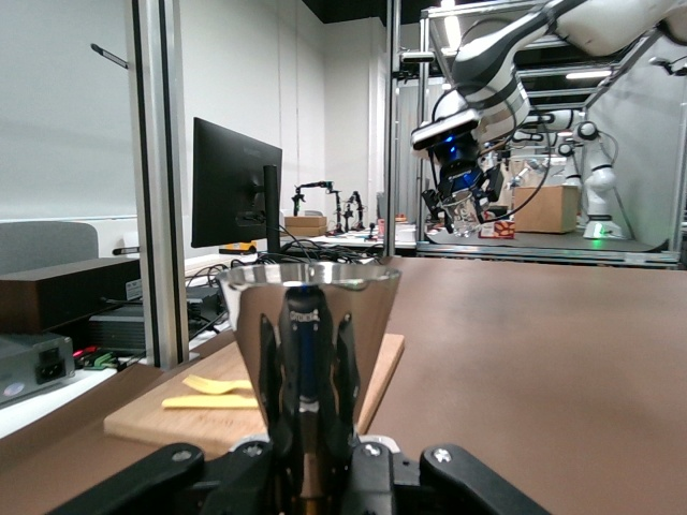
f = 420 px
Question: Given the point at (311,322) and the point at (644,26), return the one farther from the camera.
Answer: The point at (644,26).

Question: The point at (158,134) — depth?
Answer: Approximately 49.5 centimetres.

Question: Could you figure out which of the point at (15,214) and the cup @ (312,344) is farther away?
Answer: The point at (15,214).

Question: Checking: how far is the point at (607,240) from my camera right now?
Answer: Approximately 244.5 centimetres.

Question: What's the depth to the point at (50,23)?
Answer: Approximately 227.1 centimetres.

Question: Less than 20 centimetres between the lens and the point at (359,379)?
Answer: Yes.

